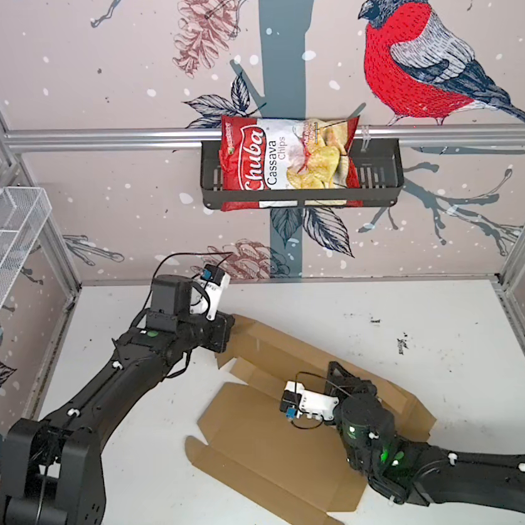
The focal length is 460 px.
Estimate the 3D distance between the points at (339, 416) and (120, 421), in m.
0.34
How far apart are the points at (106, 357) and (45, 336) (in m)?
0.20
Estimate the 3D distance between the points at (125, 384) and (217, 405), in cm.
43.7
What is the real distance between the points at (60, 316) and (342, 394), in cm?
84.6
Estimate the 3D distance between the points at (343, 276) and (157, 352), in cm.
75.5
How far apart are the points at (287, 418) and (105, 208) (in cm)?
69.9
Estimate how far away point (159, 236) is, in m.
1.17
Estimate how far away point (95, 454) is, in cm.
46.3
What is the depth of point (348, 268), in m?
1.25
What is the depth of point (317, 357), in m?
0.85
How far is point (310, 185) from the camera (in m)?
0.89
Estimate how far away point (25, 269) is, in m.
1.06
